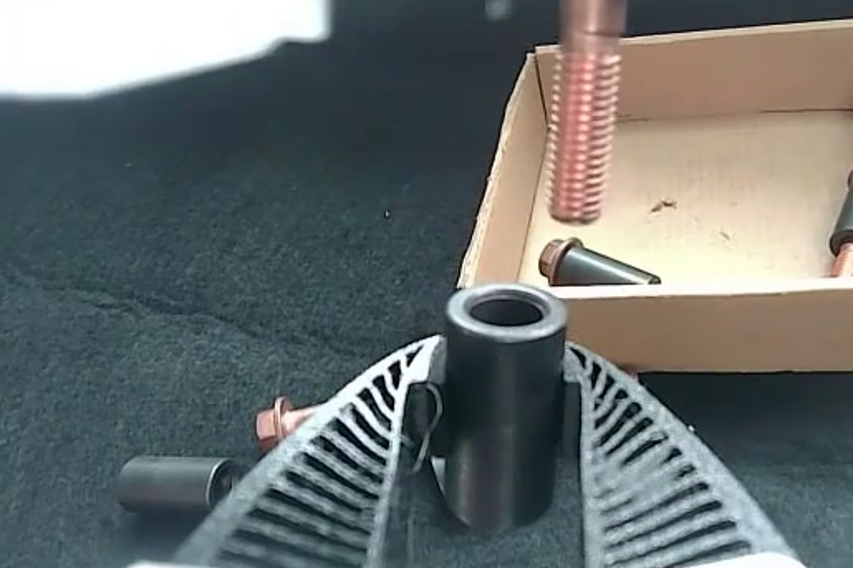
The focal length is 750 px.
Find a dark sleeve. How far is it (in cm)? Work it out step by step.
Location: (501, 424)
Edges: (499, 531), (508, 284)
Apparent span = sqrt((508 - 499)^2 + (531 - 284)^2) = 247 px
Physical span: about 4.2 cm
Depth = focal length * physical span / apparent span = 750 * 4.2 / 247 = 12.8 cm
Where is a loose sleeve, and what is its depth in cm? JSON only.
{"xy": [174, 482], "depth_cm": 24.8}
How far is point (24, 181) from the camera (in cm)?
46.1
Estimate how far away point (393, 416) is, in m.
0.109
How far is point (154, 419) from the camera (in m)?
0.293
